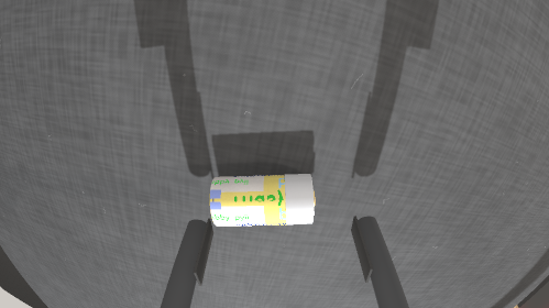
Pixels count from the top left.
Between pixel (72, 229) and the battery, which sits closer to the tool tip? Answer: The battery.
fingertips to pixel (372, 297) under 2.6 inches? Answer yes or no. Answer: No.
